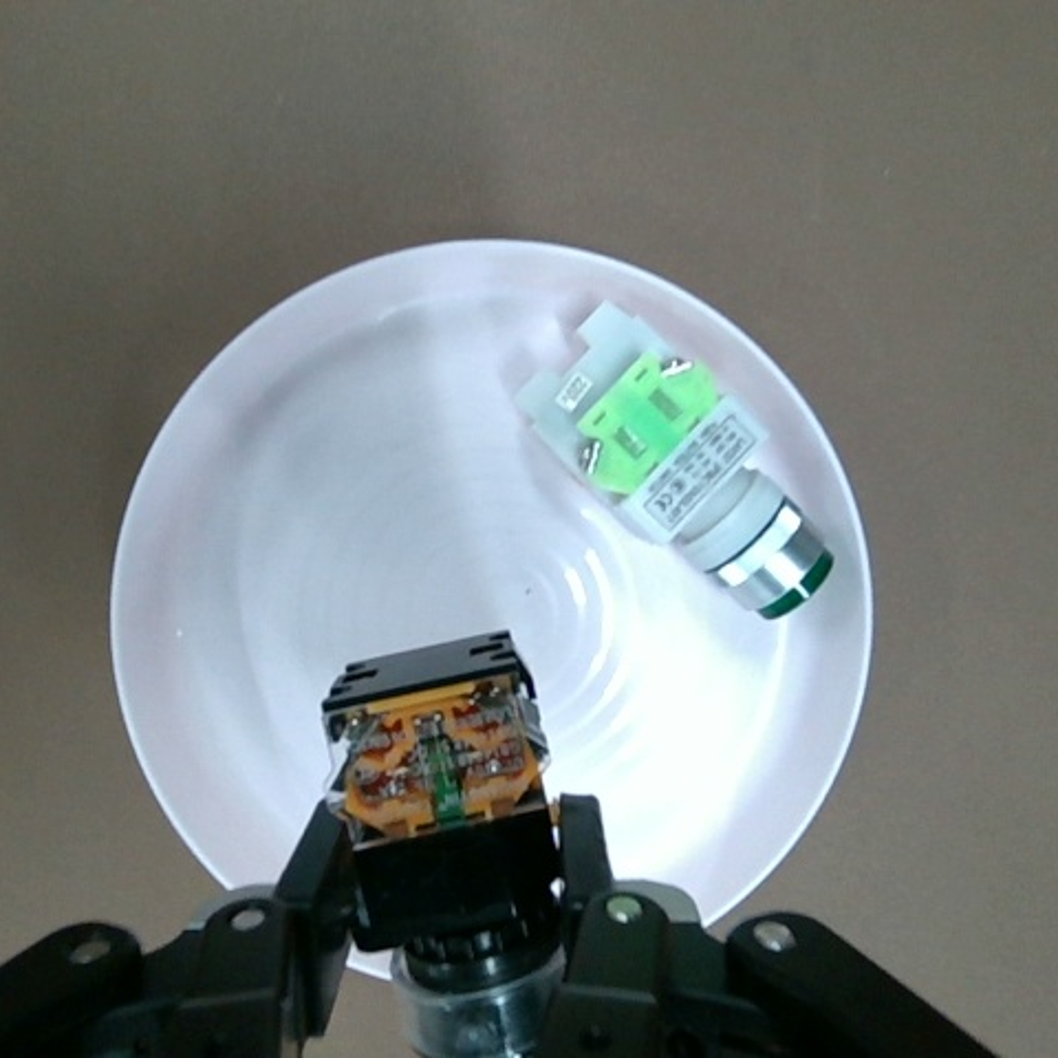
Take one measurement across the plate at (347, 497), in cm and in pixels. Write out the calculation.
Physical size ≈ 18.1 cm
Edge pixels: (117, 546), (872, 599)
Apparent size = √((872 - 117)² + (599 - 546)²) = 757 px
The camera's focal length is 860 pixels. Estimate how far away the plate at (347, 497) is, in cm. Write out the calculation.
Distance from the camera = focal length × physical size / apparent size = 860 × 18.1 / 757 = 20.6 cm
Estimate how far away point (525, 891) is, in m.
0.145
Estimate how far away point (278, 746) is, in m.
0.221
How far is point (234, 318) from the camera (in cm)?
21.5
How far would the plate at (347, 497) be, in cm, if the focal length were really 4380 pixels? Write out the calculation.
Distance from the camera = focal length × physical size / apparent size = 4380 × 18.1 / 757 = 104.7 cm
